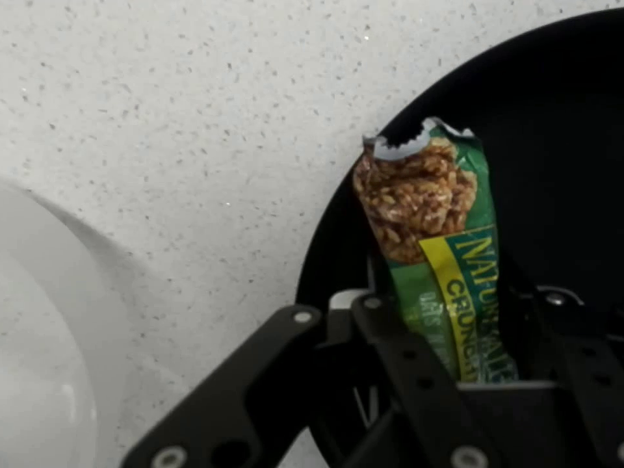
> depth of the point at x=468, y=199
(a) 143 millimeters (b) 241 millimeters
(a)
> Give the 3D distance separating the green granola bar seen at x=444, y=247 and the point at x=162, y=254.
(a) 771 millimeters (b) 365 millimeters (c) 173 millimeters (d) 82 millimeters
(c)
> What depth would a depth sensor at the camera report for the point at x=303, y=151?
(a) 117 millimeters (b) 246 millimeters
(b)
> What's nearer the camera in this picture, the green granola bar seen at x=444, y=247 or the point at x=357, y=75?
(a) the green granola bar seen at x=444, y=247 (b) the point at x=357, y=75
(a)
